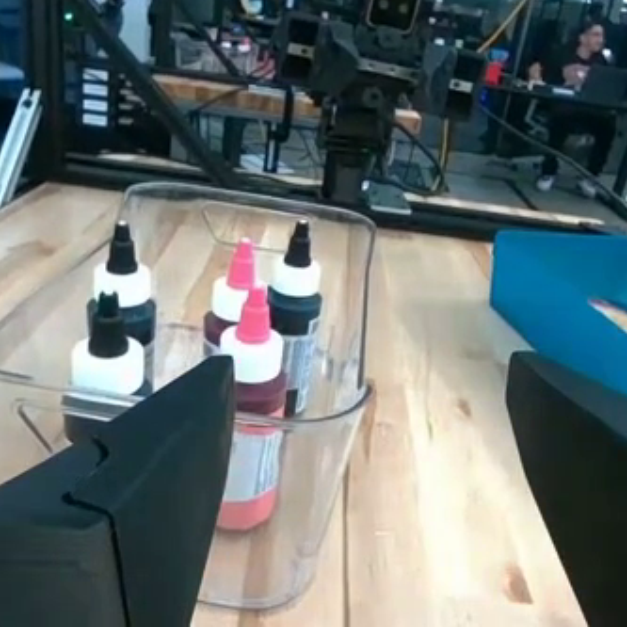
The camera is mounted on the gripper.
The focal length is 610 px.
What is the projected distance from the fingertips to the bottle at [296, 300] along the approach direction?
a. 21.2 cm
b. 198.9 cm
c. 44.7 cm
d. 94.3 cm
a
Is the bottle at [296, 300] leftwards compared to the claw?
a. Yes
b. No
a
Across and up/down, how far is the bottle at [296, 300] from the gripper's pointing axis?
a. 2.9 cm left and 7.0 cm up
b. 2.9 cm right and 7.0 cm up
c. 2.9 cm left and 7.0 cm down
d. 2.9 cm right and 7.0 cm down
c
